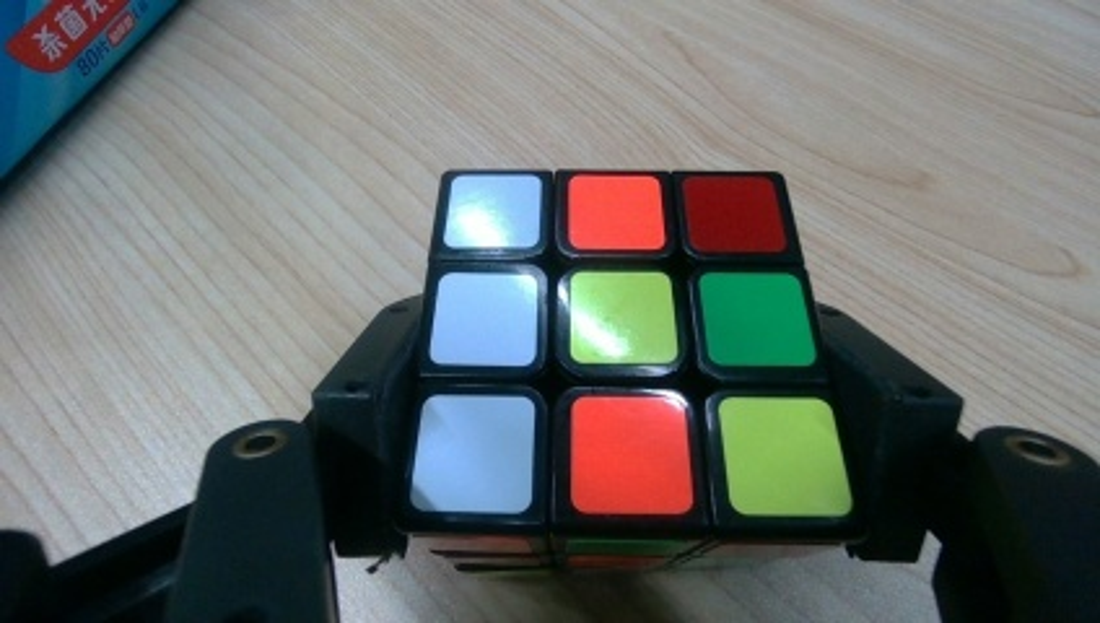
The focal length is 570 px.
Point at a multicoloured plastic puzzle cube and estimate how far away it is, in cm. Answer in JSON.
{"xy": [629, 434], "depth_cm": 6.6}
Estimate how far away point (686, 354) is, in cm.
7.1
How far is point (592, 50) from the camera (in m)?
0.192
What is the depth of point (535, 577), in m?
0.107
